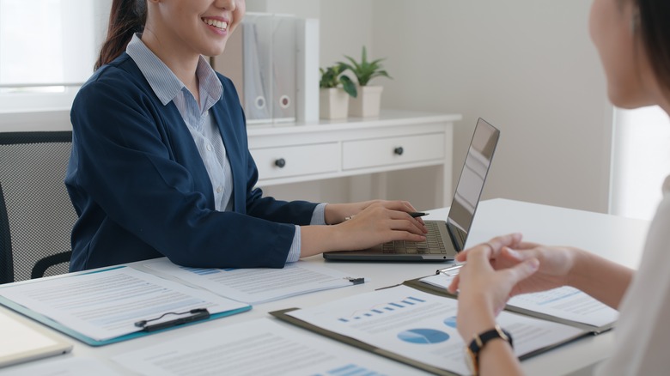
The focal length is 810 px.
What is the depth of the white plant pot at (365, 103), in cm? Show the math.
Endpoints: (348, 101), (381, 101)
Actual size ≈ 12.6 cm
Size in pixels = 381 - 348 = 33 px
Distance from the camera = focal length * actual size / size in pixels = 810 * 12.6 / 33 = 309.3 cm
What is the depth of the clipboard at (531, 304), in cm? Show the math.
Endpoints: (414, 278), (612, 327)
Actual size ≈ 27.3 cm
Size in pixels = sqrt((612 - 414)^2 + (327 - 278)^2) = 204 px
Distance from the camera = focal length * actual size / size in pixels = 810 * 27.3 / 204 = 108.4 cm
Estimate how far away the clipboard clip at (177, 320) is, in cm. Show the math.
Endpoints: (136, 327), (208, 311)
Actual size ≈ 9.5 cm
Size in pixels = sqrt((208 - 136)^2 + (327 - 311)^2) = 74 px
Distance from the camera = focal length * actual size / size in pixels = 810 * 9.5 / 74 = 104.0 cm
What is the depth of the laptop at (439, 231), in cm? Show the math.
Endpoints: (326, 260), (486, 121)
Actual size ≈ 37.8 cm
Size in pixels = sqrt((486 - 326)^2 + (260 - 121)^2) = 212 px
Distance from the camera = focal length * actual size / size in pixels = 810 * 37.8 / 212 = 144.4 cm
